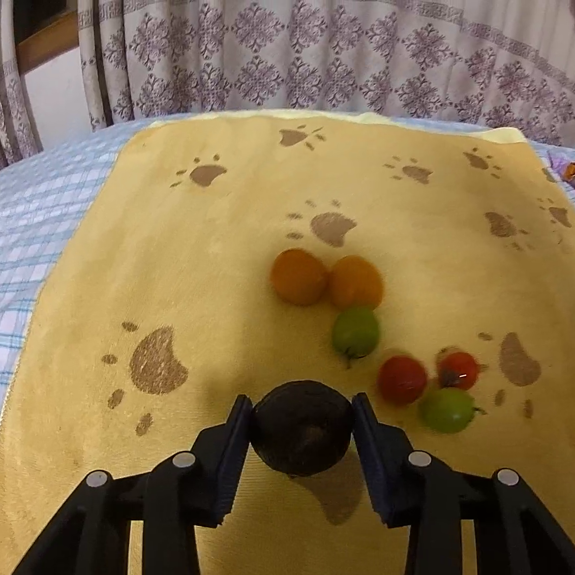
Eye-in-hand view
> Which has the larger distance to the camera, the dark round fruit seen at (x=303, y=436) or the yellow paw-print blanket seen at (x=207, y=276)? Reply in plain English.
The yellow paw-print blanket is the farther one.
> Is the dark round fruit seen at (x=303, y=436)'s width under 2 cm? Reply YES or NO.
NO
